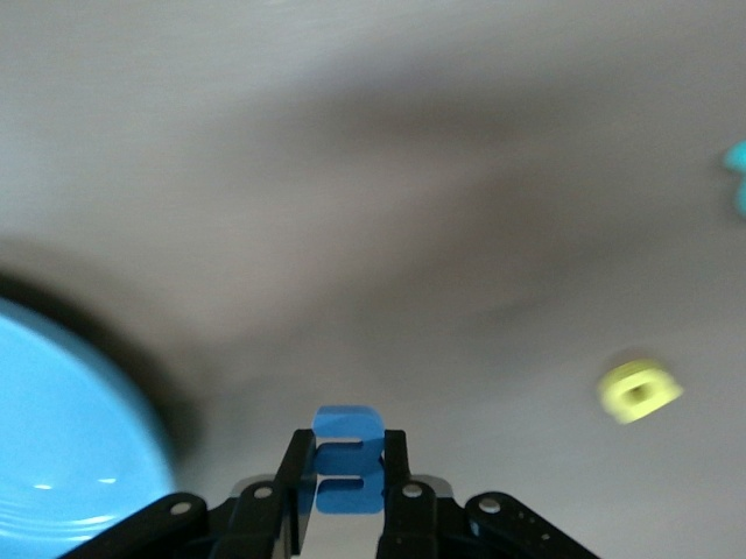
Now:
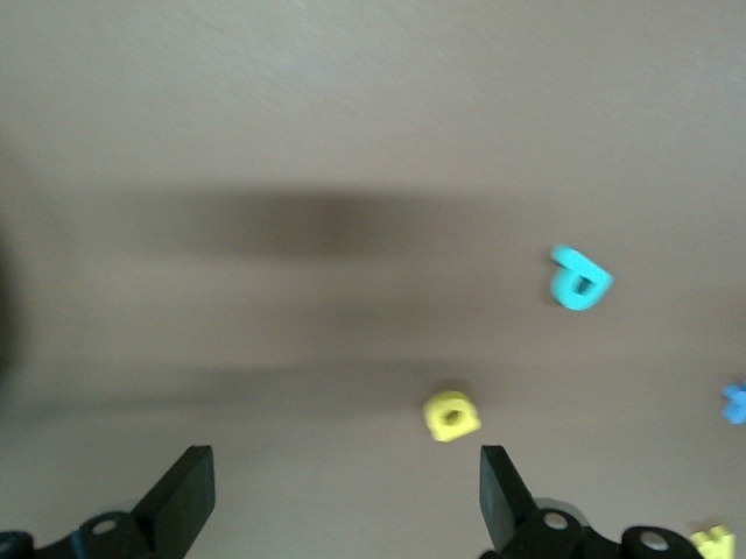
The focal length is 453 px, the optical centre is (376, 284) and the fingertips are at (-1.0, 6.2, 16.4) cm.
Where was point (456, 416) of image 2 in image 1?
[643, 390]
